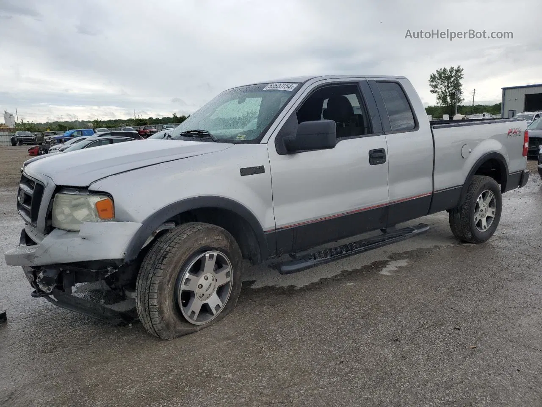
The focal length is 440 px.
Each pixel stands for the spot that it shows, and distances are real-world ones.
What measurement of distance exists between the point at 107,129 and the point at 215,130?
38622mm

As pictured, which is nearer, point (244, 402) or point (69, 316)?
point (244, 402)

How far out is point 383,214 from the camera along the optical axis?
4375 millimetres

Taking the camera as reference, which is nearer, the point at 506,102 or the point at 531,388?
the point at 531,388

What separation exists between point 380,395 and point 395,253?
2.90 meters

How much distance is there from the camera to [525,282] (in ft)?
13.7

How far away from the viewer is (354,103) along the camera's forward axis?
14.3ft

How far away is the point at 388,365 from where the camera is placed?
282 centimetres

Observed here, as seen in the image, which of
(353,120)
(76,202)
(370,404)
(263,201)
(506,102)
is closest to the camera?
(370,404)

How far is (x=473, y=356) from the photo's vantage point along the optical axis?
9.54 ft

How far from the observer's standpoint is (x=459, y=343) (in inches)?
121

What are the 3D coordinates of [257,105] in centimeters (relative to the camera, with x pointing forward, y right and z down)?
(403, -12, -90)

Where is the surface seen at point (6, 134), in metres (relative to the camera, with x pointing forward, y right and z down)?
(55.75, -33.54, -8.71)

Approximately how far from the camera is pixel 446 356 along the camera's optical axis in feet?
9.55

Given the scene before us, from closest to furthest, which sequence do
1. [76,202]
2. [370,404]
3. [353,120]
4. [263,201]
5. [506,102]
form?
[370,404] < [76,202] < [263,201] < [353,120] < [506,102]

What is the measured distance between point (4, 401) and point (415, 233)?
3904mm

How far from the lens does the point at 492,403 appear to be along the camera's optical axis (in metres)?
2.44

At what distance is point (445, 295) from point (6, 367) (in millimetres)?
3474

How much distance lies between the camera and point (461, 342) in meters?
3.08

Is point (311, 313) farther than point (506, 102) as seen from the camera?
No

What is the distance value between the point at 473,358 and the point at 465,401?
500 mm

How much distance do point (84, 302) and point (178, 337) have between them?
0.71 meters

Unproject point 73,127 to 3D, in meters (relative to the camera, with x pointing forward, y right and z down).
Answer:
(76.12, -34.23, -13.14)
